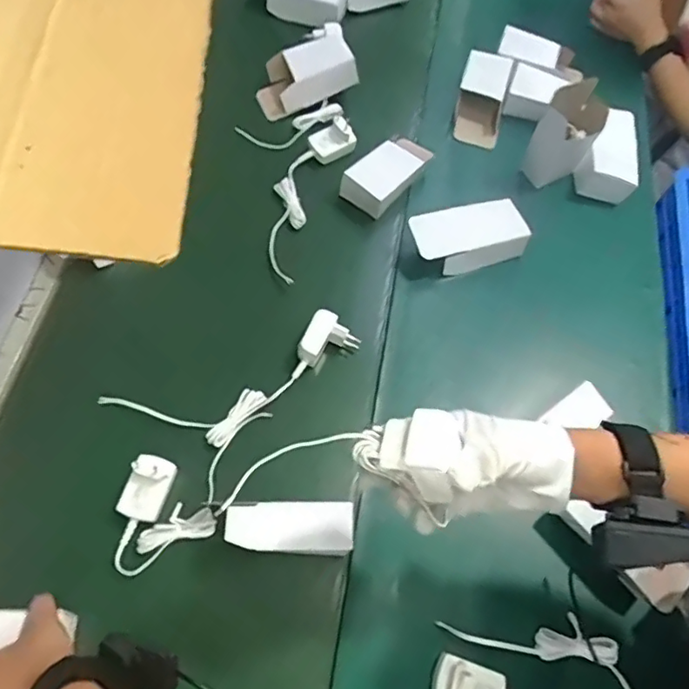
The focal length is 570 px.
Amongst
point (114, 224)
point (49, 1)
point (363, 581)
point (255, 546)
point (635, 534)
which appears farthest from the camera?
point (363, 581)

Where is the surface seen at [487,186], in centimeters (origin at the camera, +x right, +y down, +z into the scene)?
(21.5, -23.8, 86.0)

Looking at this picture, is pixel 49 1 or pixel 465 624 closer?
pixel 49 1

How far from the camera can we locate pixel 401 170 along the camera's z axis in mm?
742

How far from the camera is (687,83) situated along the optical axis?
2.967ft

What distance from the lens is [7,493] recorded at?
52.9cm

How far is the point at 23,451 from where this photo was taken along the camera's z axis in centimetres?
54.2

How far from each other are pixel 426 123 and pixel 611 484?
0.620 meters

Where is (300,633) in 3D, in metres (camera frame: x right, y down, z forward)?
(-0.042, 0.275, 0.544)

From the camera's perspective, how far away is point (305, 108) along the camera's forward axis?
2.753ft

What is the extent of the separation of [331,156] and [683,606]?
0.657 metres

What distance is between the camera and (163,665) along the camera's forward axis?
1.362 feet

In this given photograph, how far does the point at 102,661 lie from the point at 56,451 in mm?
216

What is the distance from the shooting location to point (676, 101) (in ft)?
3.113

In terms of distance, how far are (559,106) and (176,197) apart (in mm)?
654

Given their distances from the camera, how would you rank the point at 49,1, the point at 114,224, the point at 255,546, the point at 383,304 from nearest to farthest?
the point at 114,224 → the point at 49,1 → the point at 255,546 → the point at 383,304

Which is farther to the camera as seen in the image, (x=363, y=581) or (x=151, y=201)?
(x=363, y=581)

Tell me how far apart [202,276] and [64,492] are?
0.987 feet

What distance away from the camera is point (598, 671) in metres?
0.535

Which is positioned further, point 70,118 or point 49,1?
point 49,1

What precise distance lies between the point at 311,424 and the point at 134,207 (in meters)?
0.535

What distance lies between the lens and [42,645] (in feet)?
1.449

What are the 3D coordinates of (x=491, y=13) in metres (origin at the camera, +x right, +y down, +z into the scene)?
(0.266, -0.601, 1.038)
